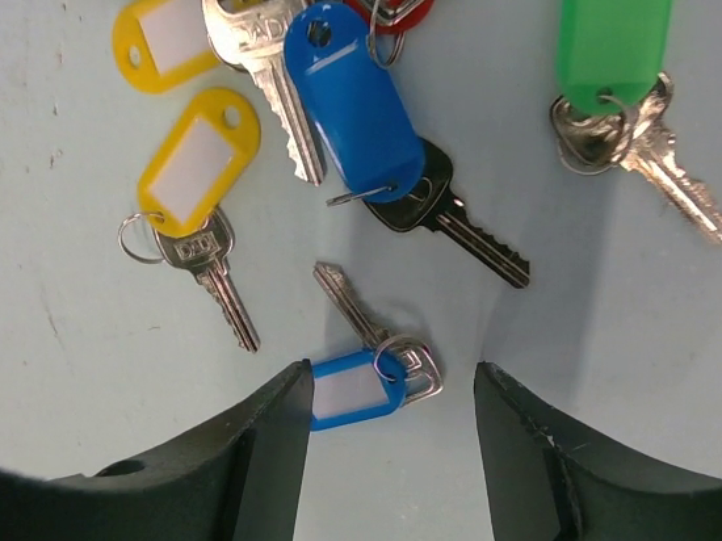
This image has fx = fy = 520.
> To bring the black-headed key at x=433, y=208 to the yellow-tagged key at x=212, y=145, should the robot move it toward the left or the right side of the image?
Left.
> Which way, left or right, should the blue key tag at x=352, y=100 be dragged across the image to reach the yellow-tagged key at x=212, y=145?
Left.
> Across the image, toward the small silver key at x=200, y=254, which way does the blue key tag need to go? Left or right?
Left.
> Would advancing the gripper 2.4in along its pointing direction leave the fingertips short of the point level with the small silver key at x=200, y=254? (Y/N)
N.
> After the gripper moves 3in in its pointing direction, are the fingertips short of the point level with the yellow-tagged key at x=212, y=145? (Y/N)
N.
